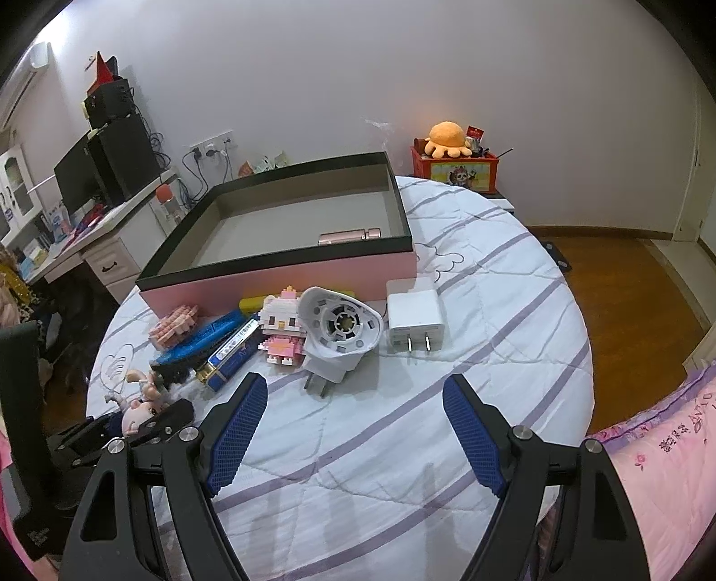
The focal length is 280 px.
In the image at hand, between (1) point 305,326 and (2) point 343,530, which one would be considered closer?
(2) point 343,530

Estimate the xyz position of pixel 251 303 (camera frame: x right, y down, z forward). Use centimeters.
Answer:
(-9.4, 1.1, 23.2)

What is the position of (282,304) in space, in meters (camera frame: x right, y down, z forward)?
(-0.056, 0.010, 0.201)

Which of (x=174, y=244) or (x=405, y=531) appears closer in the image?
(x=405, y=531)

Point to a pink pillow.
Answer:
(666, 452)

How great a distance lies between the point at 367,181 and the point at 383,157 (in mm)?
45

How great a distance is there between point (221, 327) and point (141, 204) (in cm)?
110.3

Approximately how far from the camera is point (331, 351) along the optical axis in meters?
0.17

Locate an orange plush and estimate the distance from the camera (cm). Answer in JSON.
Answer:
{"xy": [448, 137], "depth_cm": 91.0}

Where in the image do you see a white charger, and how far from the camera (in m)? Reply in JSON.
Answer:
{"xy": [415, 318], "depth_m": 0.191}

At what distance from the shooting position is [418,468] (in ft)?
0.43

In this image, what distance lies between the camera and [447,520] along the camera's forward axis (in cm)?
10.5

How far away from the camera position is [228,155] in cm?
109.0

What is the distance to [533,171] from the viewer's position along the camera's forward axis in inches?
45.03

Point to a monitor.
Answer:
(78,176)

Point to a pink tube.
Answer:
(350, 237)

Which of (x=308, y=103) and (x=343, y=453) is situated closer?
(x=343, y=453)

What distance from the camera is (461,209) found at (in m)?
0.32

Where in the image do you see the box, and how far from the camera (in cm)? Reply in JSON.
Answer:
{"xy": [277, 276], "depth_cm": 22.0}

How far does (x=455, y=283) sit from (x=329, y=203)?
0.23m

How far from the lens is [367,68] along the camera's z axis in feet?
2.84

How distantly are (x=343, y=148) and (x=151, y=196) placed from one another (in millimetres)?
889

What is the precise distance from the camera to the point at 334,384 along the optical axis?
18.2 cm
